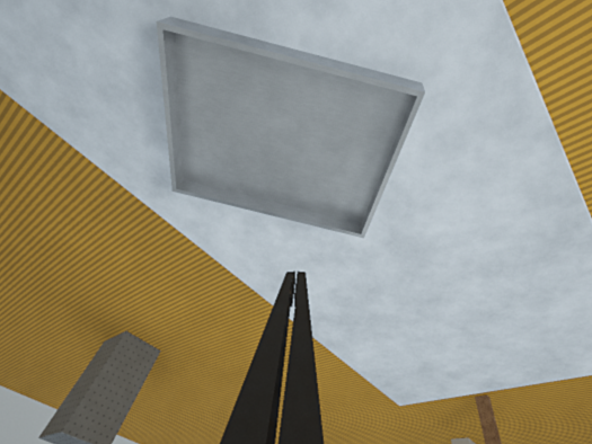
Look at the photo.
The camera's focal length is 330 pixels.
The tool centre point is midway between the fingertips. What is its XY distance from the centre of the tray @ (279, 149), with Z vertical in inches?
4.4 in
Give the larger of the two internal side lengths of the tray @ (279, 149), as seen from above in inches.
10.5 in
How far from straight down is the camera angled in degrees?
43°
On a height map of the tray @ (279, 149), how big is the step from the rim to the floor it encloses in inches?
0.9 in
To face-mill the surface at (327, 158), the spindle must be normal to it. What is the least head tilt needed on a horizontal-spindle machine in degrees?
90°
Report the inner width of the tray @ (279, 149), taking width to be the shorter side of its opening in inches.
8.1 in
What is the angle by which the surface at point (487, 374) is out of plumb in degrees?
90°
